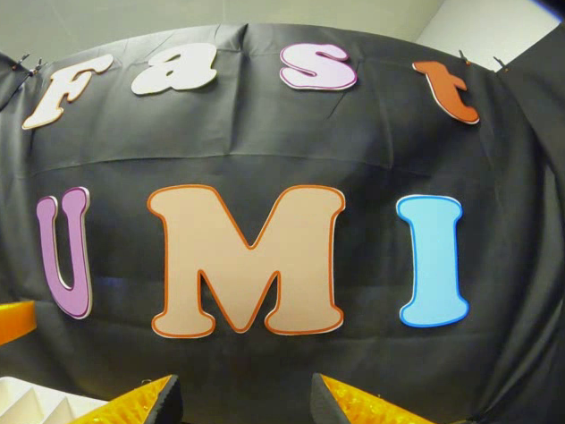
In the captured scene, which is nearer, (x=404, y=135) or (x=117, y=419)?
(x=117, y=419)

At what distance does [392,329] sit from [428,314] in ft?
0.279

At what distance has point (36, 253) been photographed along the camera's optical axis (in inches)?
18.99

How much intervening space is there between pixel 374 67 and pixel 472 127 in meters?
0.296

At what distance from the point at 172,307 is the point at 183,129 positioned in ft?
1.371

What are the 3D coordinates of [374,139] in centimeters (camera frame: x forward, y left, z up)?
(56.5, -19.3, 17.6)

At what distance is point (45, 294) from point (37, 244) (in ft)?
0.453

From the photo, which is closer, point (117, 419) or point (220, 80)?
point (117, 419)

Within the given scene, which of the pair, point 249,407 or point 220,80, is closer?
point 249,407

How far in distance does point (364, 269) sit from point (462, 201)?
0.289 metres

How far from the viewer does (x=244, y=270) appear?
49.3 cm

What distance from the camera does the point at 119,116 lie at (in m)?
0.566

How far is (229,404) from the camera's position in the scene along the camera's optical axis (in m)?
0.462

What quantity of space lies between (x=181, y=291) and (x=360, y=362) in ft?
1.274

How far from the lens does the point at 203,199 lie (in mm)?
521

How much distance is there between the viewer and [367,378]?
46.8 centimetres

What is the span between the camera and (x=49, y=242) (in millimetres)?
479

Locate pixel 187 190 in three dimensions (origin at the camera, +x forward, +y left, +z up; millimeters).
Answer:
(524, 180, 50)

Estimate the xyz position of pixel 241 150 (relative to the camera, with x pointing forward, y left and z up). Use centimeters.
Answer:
(55.5, 7.8, 14.1)

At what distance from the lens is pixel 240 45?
0.635 meters

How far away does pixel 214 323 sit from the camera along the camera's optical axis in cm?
47.8
